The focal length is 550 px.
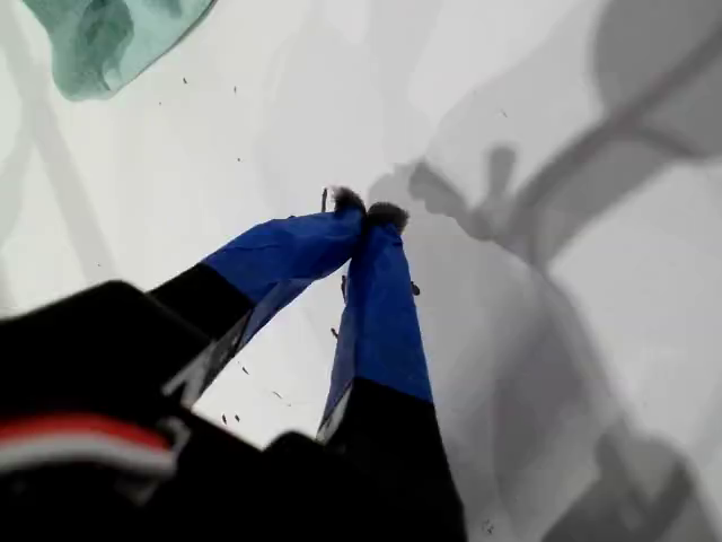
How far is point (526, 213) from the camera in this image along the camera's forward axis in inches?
7.49

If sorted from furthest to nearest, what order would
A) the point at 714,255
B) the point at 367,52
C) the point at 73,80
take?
the point at 73,80 > the point at 367,52 > the point at 714,255

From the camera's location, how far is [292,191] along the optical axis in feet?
0.851

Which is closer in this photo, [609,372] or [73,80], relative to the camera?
[609,372]

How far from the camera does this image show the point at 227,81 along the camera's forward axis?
0.290 meters

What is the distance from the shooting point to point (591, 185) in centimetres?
17.7

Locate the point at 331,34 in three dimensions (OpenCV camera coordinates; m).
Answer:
(-0.012, -0.104, 0.244)

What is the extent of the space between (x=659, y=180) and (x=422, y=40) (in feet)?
0.334

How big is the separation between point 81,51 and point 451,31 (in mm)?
269

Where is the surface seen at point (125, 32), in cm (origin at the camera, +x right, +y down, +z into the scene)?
(-14.6, -15.0, 35.1)

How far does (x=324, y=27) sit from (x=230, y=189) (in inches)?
3.67

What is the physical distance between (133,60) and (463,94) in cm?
24.7

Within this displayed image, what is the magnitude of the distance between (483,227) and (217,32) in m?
0.189

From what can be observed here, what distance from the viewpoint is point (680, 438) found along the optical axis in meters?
0.165

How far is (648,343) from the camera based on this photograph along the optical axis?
0.170 m

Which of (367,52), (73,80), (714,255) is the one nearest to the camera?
(714,255)

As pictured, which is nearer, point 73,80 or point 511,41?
point 511,41

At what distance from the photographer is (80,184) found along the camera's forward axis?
0.390 m

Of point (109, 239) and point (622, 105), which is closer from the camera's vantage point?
point (622, 105)

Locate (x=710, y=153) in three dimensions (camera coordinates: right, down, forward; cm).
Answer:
(9.9, -3.3, 15.8)

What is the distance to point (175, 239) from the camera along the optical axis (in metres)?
0.321

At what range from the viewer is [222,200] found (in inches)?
11.54

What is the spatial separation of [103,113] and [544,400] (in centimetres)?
32.8
